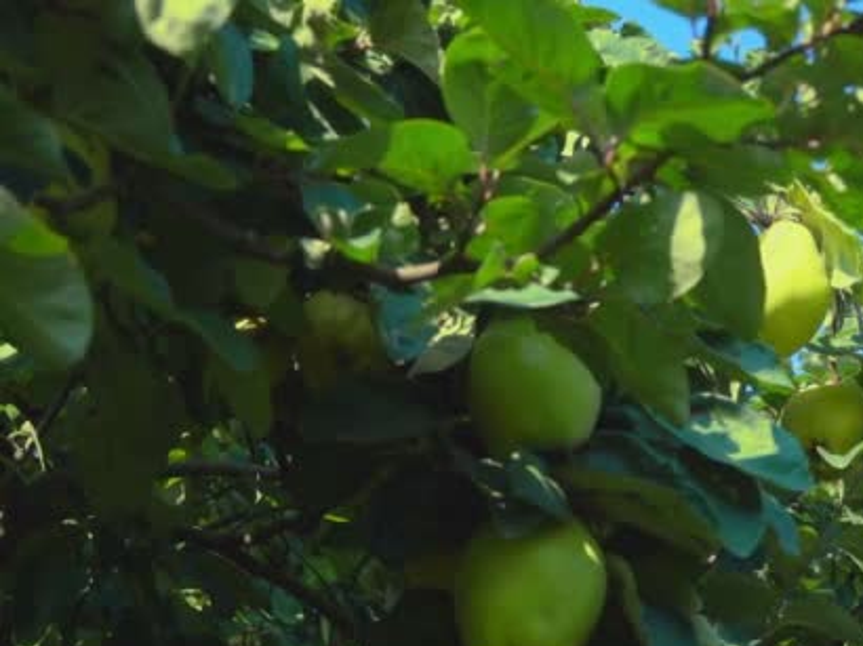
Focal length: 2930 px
depth at the broad leaf located at (x=680, y=104) (m) = 1.28
true length of the green leaf located at (x=125, y=426) (m) = 0.09
the green leaf located at (x=125, y=426) depth value (m) = 1.60
width (the green leaf located at (x=125, y=426)) (m) = 0.05
